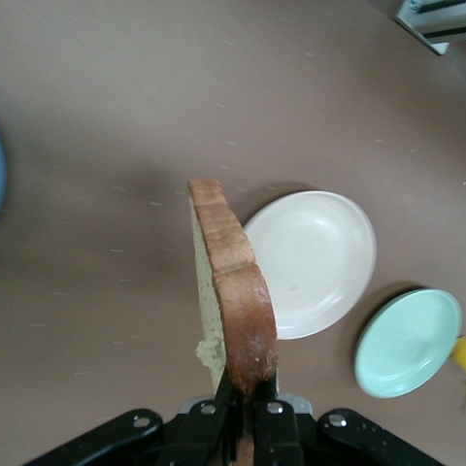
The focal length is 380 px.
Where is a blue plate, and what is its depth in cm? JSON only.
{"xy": [410, 337], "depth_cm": 62.5}
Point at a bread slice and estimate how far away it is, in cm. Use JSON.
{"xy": [239, 342], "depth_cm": 12.8}
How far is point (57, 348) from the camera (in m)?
0.41
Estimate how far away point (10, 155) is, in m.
0.33
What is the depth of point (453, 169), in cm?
54.2
